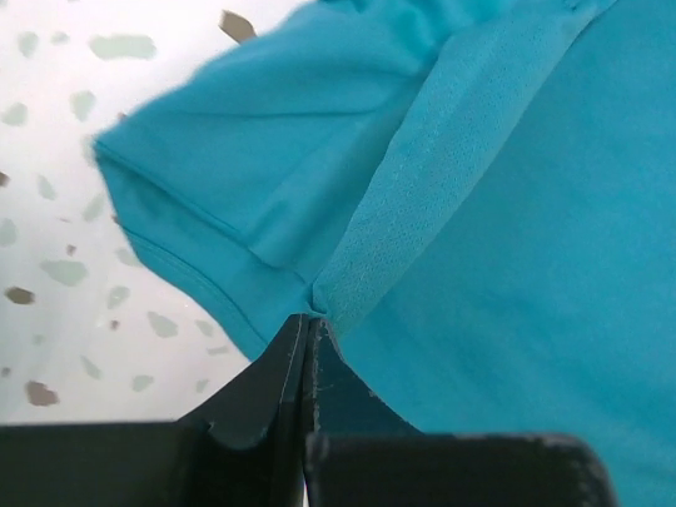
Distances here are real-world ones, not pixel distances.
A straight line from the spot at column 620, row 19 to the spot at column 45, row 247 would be 0.291 m long.
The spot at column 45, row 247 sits 0.236 m from the camera.
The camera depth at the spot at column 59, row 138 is 0.231 m.
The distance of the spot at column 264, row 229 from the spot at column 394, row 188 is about 0.073 m.
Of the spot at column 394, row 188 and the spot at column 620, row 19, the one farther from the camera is the spot at column 620, row 19.
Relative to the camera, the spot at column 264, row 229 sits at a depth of 0.221 m.
